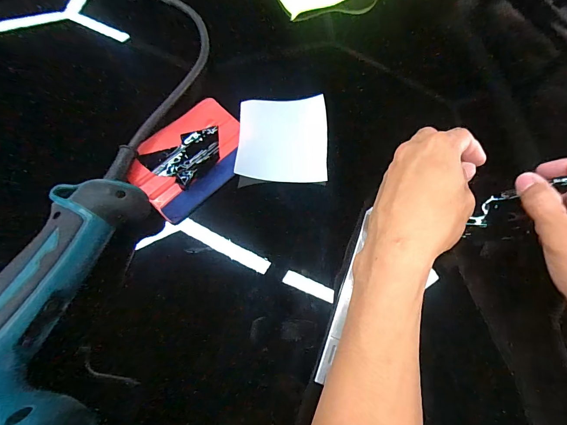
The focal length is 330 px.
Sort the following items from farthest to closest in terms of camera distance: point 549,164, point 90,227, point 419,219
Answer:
point 549,164, point 90,227, point 419,219

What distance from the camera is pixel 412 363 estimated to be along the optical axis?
0.602 ft

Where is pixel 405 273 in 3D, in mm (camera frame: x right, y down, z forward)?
(70, 34, 185)

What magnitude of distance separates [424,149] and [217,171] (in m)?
0.160

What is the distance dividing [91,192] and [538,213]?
0.303 m

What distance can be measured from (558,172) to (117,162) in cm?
34.6

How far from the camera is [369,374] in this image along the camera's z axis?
0.584 ft

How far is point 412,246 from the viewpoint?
0.618ft

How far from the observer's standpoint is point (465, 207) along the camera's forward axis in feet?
0.684

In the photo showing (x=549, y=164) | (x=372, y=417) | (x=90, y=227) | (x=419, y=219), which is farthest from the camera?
(x=549, y=164)

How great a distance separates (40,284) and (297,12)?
0.337 metres

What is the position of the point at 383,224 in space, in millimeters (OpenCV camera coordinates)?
(64, 7, 208)

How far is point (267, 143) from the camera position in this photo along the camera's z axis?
0.281 meters

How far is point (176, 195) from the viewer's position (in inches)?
10.65

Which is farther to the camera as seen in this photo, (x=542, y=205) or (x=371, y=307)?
(x=542, y=205)

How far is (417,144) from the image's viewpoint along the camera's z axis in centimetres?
22.7

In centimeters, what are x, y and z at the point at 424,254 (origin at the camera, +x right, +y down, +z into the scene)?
(8.1, 2.4, 18.6)

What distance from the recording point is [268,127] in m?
0.283

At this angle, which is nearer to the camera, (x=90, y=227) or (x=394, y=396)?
(x=394, y=396)

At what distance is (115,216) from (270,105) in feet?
0.499

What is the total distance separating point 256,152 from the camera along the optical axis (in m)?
0.277

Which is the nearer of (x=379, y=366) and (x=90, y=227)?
(x=379, y=366)

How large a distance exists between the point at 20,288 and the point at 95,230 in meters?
0.052
